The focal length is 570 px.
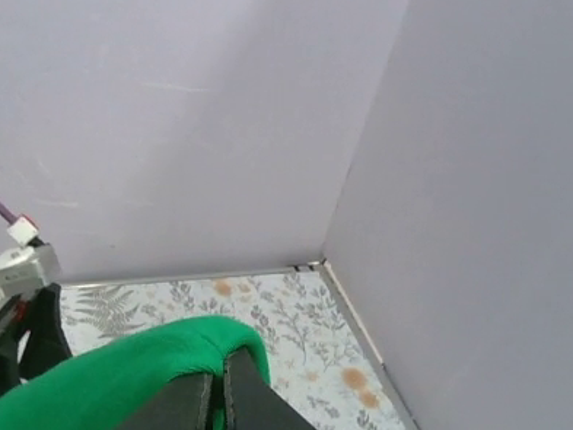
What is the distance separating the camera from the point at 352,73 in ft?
2.85

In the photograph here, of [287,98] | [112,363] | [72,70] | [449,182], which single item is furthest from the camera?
[287,98]

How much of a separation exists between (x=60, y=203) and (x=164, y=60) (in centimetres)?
25.4

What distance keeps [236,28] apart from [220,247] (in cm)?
37.5

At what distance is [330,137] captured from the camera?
0.93 metres

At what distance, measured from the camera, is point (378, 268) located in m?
0.93

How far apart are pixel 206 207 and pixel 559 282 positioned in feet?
1.68

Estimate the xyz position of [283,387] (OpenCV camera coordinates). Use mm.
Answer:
(-4, 249, 814)

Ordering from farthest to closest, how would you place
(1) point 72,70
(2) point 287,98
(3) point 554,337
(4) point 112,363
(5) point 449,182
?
(2) point 287,98 > (5) point 449,182 > (1) point 72,70 > (3) point 554,337 > (4) point 112,363

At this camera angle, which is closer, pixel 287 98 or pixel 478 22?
pixel 478 22

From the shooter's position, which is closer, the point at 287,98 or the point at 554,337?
the point at 554,337

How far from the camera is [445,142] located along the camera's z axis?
2.577 feet

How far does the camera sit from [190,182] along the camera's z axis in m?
0.87

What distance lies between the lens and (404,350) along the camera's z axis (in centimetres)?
86.6

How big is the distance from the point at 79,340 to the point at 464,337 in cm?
52.9

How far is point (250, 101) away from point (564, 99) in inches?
15.39

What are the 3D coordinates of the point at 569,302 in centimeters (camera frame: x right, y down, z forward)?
(29.2, 9.2, 61.8)

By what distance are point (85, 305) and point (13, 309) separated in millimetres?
429

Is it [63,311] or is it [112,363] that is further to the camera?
[63,311]

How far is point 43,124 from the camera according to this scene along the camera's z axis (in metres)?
0.72

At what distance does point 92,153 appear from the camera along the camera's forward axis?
777 millimetres

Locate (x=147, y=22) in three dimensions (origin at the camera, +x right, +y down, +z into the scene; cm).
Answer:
(-16.8, -23.1, 70.0)

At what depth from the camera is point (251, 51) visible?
2.561ft
